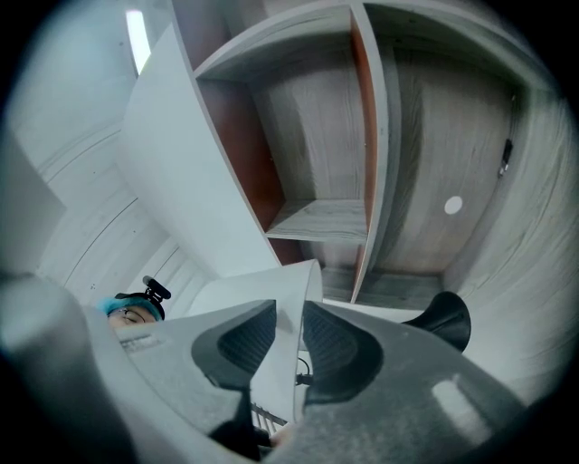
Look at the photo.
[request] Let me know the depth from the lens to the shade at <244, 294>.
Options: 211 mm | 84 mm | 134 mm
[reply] 134 mm
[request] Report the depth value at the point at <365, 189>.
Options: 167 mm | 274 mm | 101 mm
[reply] 274 mm
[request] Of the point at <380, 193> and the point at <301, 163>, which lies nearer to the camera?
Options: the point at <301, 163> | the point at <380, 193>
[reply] the point at <380, 193>
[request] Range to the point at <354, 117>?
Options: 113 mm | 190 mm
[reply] 190 mm
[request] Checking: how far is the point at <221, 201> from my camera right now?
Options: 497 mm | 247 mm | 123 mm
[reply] 497 mm
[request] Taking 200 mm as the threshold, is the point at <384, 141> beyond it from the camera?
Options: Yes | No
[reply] No
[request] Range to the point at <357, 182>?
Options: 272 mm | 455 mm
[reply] 272 mm
